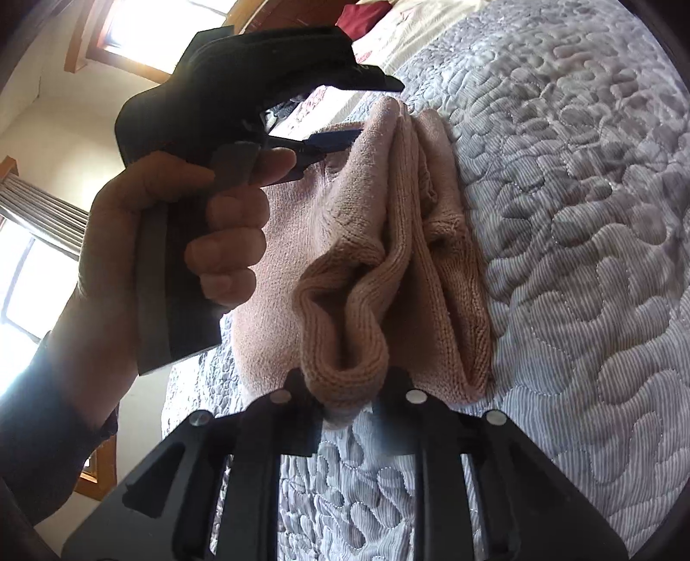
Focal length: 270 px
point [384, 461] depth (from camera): 0.128 m
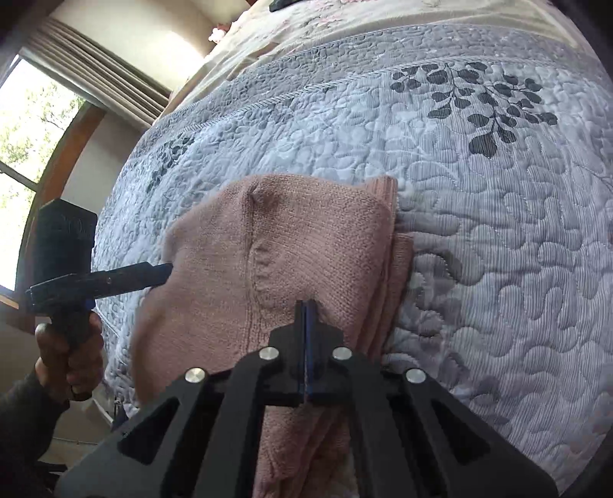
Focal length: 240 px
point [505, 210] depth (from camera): 0.112 m
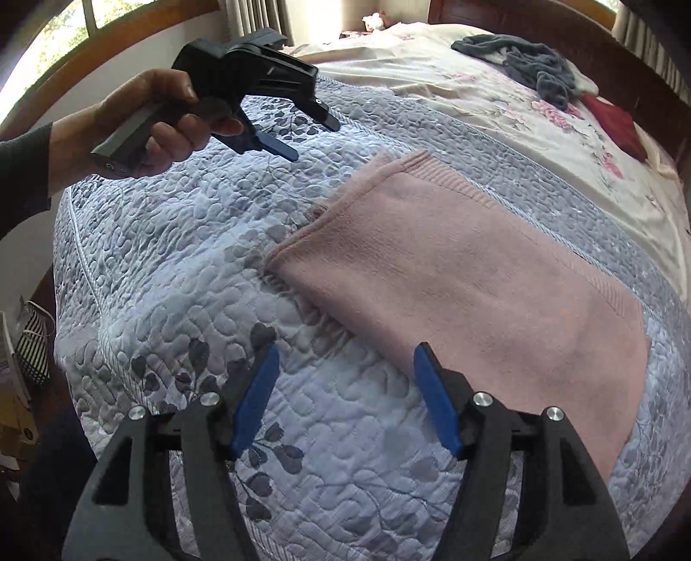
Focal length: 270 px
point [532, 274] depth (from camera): 0.232 m
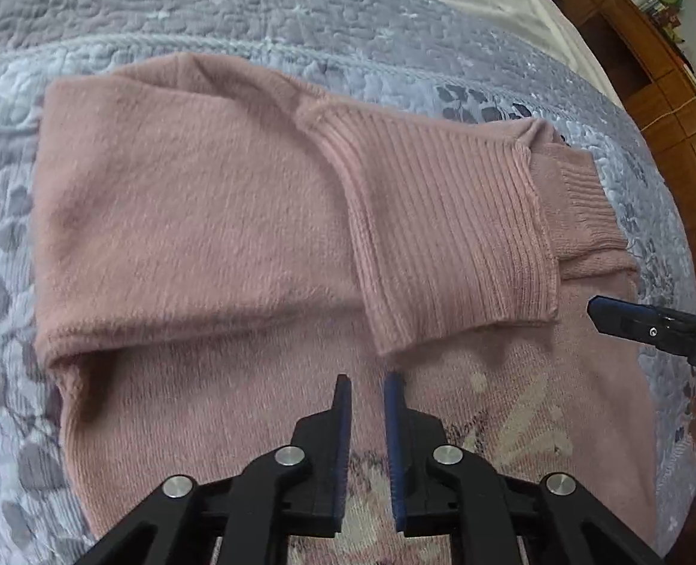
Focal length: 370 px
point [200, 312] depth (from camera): 0.142 m
